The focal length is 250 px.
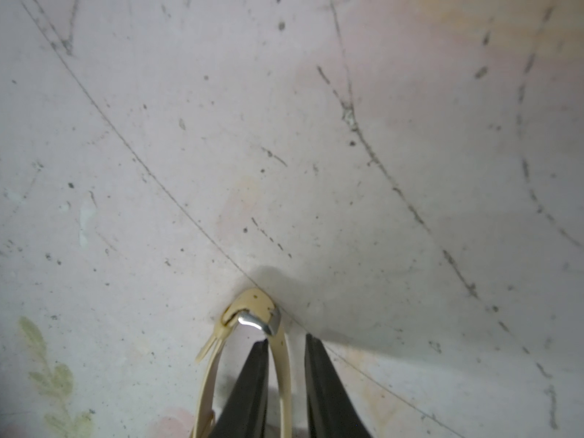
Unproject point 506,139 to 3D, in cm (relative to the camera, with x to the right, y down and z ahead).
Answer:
(6.5, -2.3, 7.6)

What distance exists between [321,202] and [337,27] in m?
0.05

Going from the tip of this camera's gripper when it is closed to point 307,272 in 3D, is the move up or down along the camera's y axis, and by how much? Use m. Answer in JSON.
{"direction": "up", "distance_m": 0.029}

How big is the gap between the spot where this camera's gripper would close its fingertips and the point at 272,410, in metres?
0.05

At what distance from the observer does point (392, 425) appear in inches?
4.38

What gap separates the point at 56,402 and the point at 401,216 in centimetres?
22.3

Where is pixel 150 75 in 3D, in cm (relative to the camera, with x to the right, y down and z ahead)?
(-5.3, -4.9, 8.8)

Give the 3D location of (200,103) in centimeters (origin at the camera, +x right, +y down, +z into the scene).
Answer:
(-3.4, -4.0, 8.8)

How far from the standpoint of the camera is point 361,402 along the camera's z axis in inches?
4.37

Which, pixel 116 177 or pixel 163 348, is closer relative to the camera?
pixel 116 177

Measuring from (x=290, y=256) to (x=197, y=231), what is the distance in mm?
40

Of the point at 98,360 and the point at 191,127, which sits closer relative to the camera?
the point at 191,127

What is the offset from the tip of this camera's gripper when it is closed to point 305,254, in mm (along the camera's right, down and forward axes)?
(8, -36, 1)

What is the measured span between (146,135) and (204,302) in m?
0.07

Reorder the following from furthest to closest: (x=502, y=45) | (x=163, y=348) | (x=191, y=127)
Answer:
1. (x=163, y=348)
2. (x=191, y=127)
3. (x=502, y=45)

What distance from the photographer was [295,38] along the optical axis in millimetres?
78

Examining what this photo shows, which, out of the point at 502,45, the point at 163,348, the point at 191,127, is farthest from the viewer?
the point at 163,348

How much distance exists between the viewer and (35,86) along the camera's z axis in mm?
96

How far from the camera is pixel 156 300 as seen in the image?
0.12m

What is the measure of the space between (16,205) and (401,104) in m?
0.17

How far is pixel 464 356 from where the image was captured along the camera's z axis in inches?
3.83

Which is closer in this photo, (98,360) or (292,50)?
(292,50)

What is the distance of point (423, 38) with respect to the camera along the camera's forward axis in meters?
0.07

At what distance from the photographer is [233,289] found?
4.19 inches

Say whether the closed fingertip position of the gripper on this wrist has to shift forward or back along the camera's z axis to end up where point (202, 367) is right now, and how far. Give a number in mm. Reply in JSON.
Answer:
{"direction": "forward", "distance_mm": 25}

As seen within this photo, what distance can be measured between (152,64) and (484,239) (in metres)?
0.13

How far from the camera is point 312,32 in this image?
77 mm
